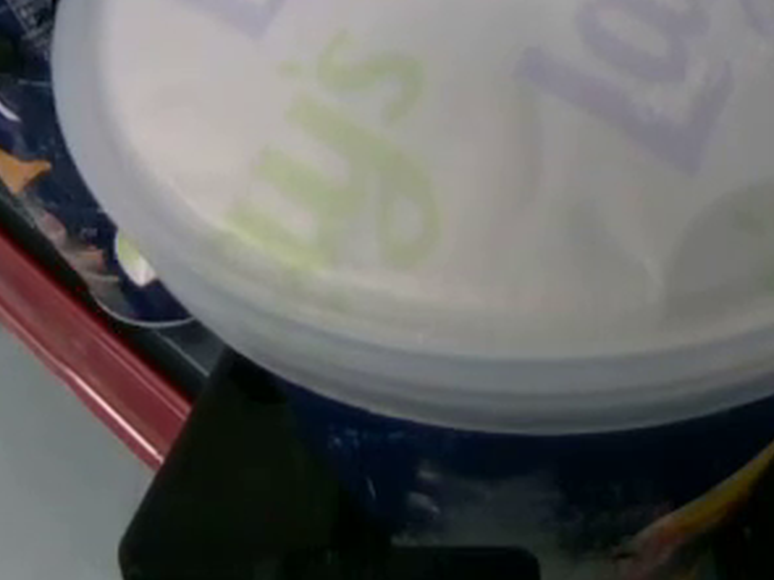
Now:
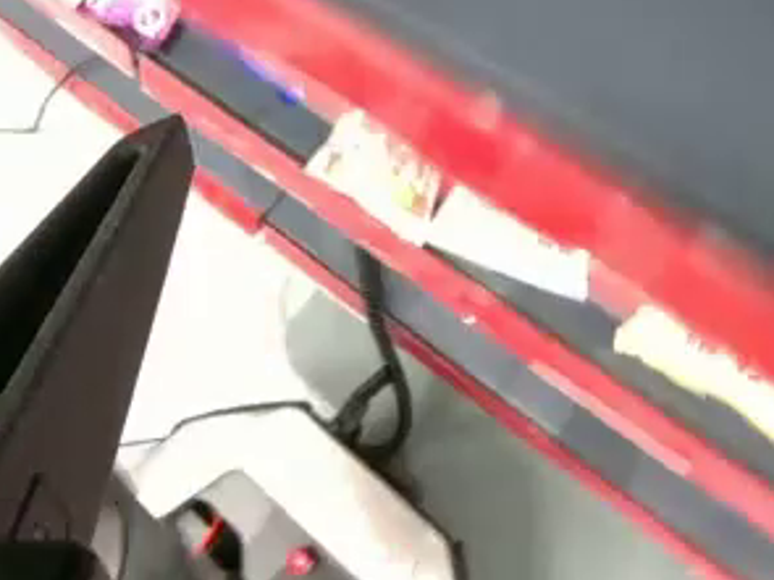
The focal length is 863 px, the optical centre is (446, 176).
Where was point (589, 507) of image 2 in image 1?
out of view
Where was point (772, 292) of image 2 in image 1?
out of view
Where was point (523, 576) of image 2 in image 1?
out of view
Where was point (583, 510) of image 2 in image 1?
out of view
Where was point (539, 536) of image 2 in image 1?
out of view
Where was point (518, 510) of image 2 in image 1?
out of view
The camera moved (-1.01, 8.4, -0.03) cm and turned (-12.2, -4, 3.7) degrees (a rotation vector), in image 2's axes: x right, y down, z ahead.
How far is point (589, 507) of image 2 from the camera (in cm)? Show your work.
In image 1: out of view, so can't triangulate
Estimated depth ~ 105.9 cm
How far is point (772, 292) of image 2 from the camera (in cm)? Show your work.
In image 1: out of view, so can't triangulate
Estimated depth ~ 24.0 cm
